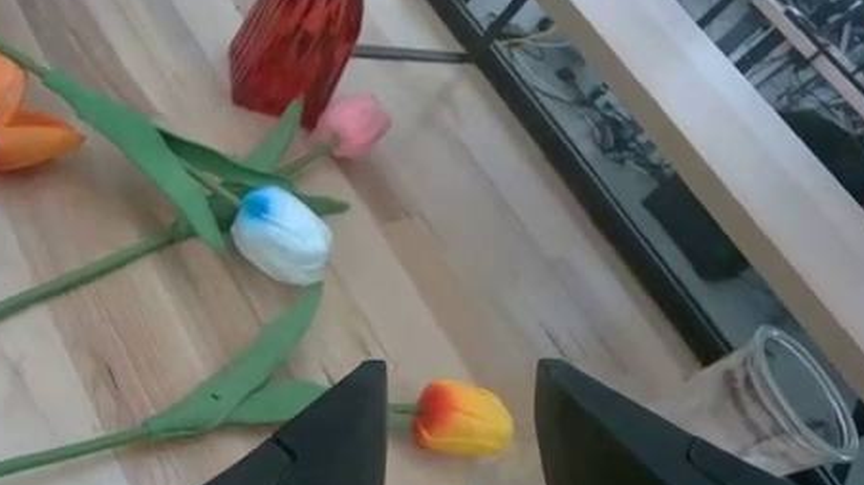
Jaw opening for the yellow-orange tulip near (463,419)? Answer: 1.2 inches
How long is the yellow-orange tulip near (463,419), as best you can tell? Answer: 1.7 inches
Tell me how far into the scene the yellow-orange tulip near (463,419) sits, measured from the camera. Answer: 10.4 inches
